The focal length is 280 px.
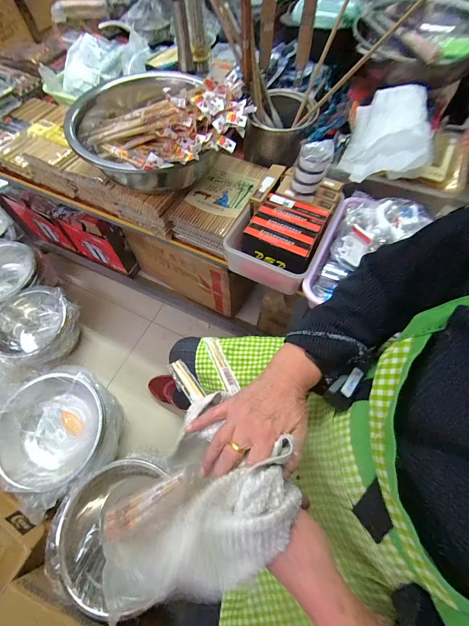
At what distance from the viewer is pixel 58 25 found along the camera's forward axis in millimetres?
1128

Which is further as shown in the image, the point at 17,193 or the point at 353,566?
the point at 17,193

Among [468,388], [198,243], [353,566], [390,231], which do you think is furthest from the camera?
[198,243]

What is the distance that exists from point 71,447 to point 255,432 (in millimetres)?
743

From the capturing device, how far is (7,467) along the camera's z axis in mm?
729

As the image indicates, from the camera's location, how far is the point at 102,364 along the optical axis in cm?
101.0

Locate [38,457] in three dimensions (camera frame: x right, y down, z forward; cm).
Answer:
(-56.1, 41.3, 76.6)

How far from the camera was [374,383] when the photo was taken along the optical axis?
26.4 cm

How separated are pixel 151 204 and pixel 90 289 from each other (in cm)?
71.6

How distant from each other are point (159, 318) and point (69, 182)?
0.534 m

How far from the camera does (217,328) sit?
104.5cm

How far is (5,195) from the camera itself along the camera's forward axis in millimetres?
1050

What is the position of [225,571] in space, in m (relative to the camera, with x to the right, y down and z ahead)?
(-0.009, 0.223, 0.235)

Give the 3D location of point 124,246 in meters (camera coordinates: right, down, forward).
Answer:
(-0.417, -0.253, 1.037)

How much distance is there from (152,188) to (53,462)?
0.782 m

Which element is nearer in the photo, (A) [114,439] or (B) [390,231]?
(B) [390,231]

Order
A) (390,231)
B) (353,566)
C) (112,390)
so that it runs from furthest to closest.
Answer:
(112,390), (390,231), (353,566)

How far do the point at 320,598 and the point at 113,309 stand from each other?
1.081 metres

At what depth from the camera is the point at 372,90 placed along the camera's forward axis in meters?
0.847

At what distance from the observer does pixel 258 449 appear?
0.956 ft

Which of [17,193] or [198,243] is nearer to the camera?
[198,243]

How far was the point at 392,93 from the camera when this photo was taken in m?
0.694

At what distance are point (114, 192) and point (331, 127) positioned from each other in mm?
524
